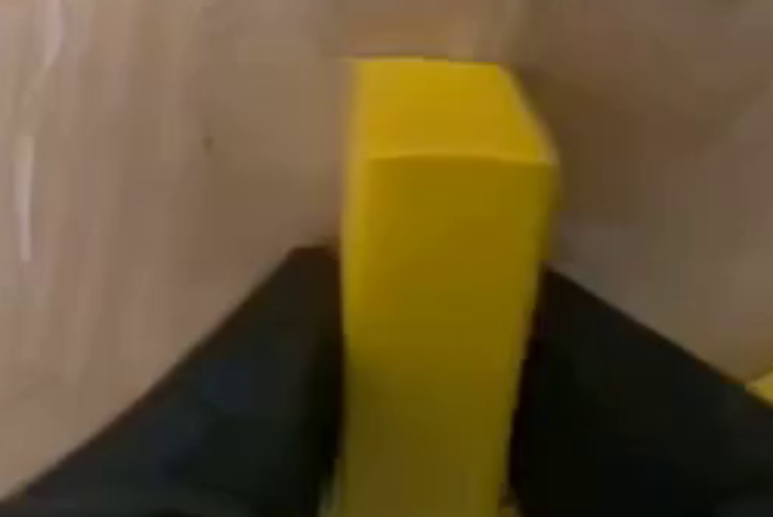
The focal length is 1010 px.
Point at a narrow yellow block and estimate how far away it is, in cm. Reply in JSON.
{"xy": [431, 311], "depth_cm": 7.9}
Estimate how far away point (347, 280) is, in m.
0.080
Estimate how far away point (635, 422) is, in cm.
6.8
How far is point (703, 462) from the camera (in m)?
0.062
